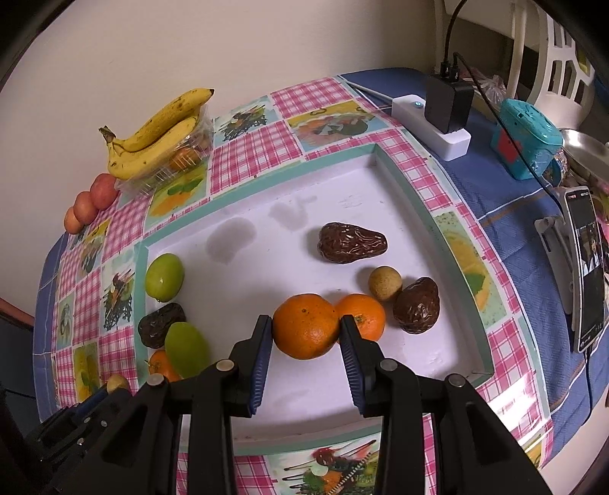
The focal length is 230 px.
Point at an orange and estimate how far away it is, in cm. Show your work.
Position in the image: (305, 323)
Opposite edges: (273, 326), (338, 326)
Apparent size = 338 - 273 = 65 px
Actual size: about 3.2 cm
Distance from the camera = focal length * actual size / apparent size = 230 * 3.2 / 65 = 11.3 cm
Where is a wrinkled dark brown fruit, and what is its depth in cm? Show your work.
Position in the image: (343, 243)
Opposite edges: (319, 240), (386, 250)
Apparent size = sqrt((386 - 319)^2 + (250 - 240)^2) = 68 px
Actual size: about 5.4 cm
Distance from the camera = focal length * actual size / apparent size = 230 * 5.4 / 68 = 18.3 cm
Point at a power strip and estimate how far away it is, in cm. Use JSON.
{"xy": [407, 109], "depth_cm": 23.2}
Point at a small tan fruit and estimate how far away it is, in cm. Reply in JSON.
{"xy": [383, 281], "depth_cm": 15.8}
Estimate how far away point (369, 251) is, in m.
0.175
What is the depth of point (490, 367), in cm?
11.2
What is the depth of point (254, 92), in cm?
35.9
